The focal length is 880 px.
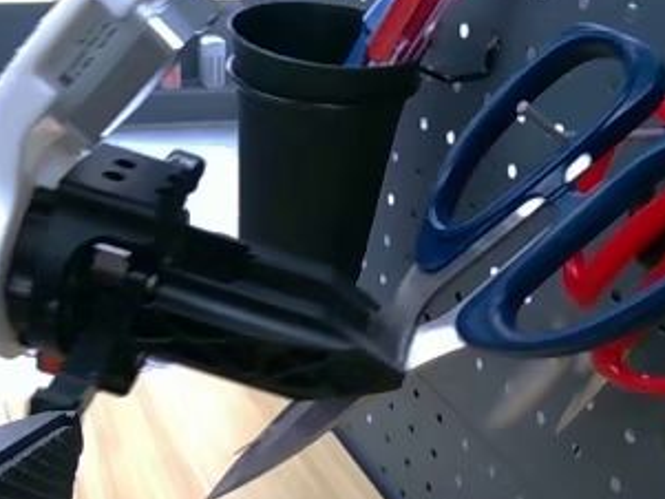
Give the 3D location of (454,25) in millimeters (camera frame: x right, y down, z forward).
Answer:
(52, -95, 393)

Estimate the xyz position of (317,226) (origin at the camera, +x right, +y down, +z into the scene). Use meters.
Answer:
(-0.007, -0.009, 0.373)

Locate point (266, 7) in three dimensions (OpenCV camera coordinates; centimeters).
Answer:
(-2.9, -10.3, 39.2)

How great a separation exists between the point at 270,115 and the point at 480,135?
0.109m

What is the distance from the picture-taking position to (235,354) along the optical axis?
0.774ft

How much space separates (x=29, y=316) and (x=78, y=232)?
2.5 cm

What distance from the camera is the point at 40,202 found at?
0.225m

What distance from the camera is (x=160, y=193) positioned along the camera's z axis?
238 millimetres

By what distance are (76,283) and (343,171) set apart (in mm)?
157

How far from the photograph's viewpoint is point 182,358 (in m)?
0.239

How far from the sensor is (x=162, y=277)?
23.2 centimetres

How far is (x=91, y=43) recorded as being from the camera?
0.659 ft

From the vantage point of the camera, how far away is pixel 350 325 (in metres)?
0.243

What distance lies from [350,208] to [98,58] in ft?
0.598

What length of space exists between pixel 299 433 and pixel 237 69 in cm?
15.6

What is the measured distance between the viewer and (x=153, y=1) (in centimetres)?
20.1

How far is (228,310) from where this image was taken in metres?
0.234

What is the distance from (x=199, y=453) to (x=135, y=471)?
4.3 cm
